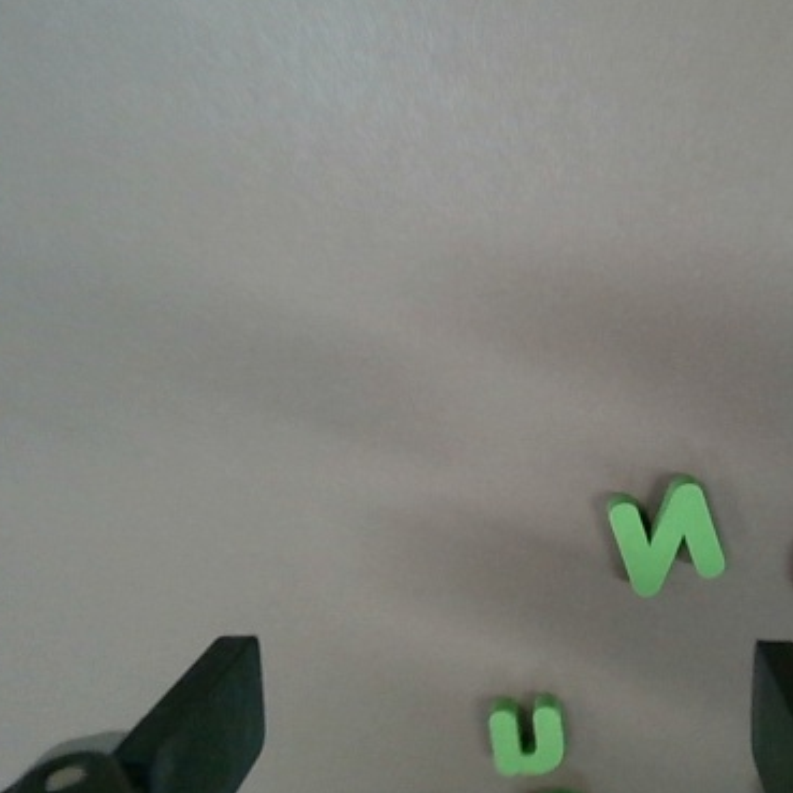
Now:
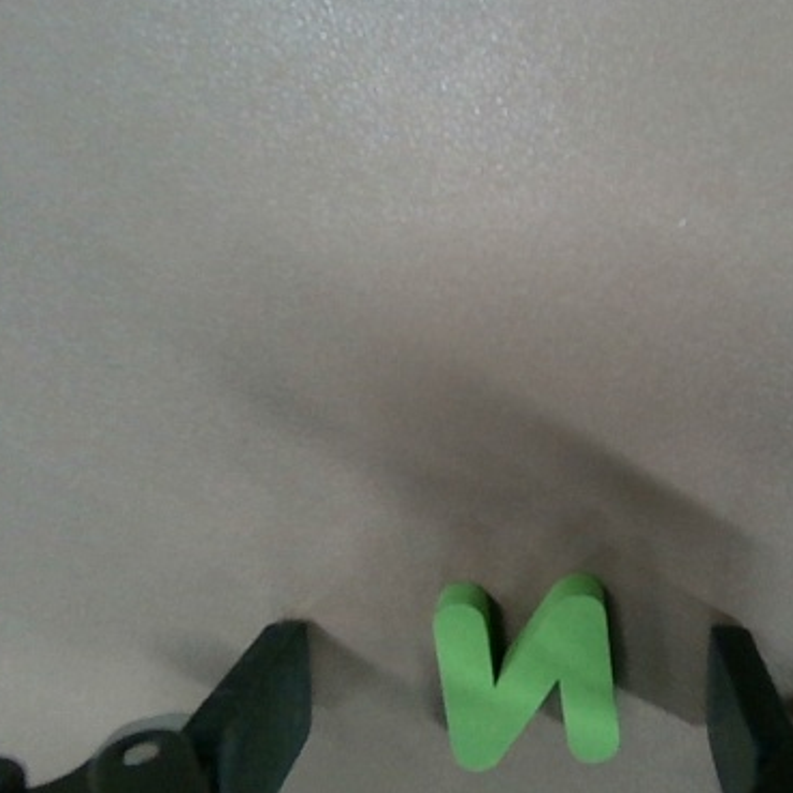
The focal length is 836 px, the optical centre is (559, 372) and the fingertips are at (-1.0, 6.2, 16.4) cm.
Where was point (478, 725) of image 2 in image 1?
[644, 569]
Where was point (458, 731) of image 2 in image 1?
[634, 574]
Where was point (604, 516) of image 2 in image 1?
[688, 440]
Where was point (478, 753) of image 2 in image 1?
[647, 586]
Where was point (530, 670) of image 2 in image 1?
[667, 533]
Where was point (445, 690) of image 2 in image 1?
[622, 553]
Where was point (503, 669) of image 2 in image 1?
[652, 535]
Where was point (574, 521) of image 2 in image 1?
[673, 445]
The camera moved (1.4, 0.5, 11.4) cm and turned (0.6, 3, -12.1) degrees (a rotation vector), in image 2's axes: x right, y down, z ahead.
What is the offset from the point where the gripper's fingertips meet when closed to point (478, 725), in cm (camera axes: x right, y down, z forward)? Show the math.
Same point in image 1: (644, 569)
Lens distortion: small
Without the rotation = (644, 569) rotated by (-0.6, -3, 12.1) degrees = (556, 587)
Parallax in y = 587 - 725 = -138 px
Pixels from centre = 587 - 372 = 215 px
Depth = (focal length * move down - pixels from centre * move ahead) / parallax = (836 * 0.5 - 215 * 11.4) / (-138) = (418 - 2451) / (-138) = -2033 / (-138) = 14.7 cm
Right of the camera = (x - centre x) * depth / focal length = (478 - 559) * 14.7 / 836 = -1.4 cm
Down from the camera = (y - centre y) * depth / focal length = (725 - 372) * 14.7 / 836 = 6.2 cm
From the fingertips = (right, down, depth) - fingertips = (-1.4, 6.2, 14.7) - (-1.0, 6.2, 16.4) = (-0.4, 0.0, -1.7) cm
Would the fingertips close on that exact spot? yes
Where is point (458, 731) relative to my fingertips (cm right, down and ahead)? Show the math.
Same point in image 1: (634, 574)
Lens distortion: small
Without the rotation = (634, 574) rotated by (-0.6, -3, 12.1) degrees = (546, 589)
Parallax in y = 589 - 731 = -142 px
Pixels from centre = 589 - 372 = 217 px
Depth = (focal length * move down - pixels from centre * move ahead) / parallax = (836 * 0.5 - 217 * 11.4) / (-142) = (418 - 2473.8) / (-142) = -2055.8 / (-142) = 14.5 cm
Right of the camera = (x - centre x) * depth / focal length = (458 - 559) * 14.5 / 836 = -1.8 cm
Down from the camera = (y - centre y) * depth / focal length = (731 - 372) * 14.5 / 836 = 6.2 cm
From the fingertips = (right, down, depth) - fingertips = (-1.8, 6.2, 14.5) - (-1.0, 6.2, 16.4) = (-0.8, 0.0, -1.9) cm
Would the fingertips close on that exact spot? yes
